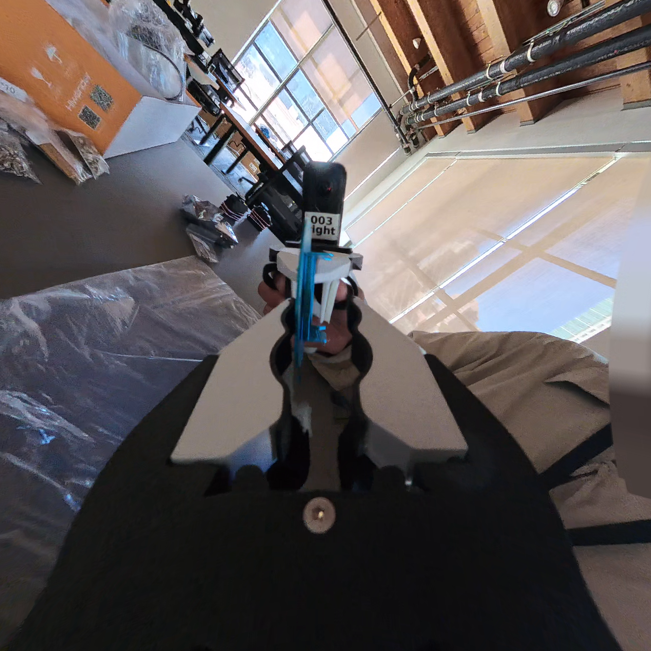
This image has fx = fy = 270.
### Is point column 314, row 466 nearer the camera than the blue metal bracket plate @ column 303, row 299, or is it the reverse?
blue metal bracket plate @ column 303, row 299

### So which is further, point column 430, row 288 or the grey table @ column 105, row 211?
point column 430, row 288

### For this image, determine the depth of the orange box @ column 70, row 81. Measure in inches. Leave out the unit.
10

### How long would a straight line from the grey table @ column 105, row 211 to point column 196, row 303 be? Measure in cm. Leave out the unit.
12

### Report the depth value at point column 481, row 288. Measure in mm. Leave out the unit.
2335

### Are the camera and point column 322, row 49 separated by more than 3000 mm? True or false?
true

